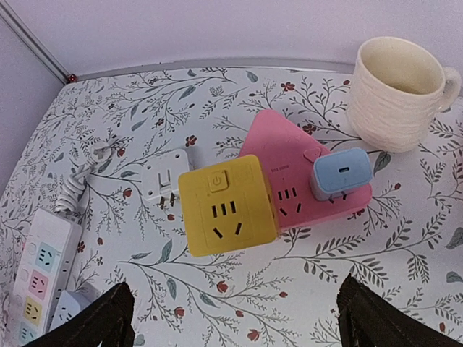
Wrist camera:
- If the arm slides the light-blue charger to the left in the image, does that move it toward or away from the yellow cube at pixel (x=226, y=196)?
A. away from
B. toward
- B
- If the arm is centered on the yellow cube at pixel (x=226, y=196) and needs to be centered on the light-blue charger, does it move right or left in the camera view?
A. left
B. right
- B
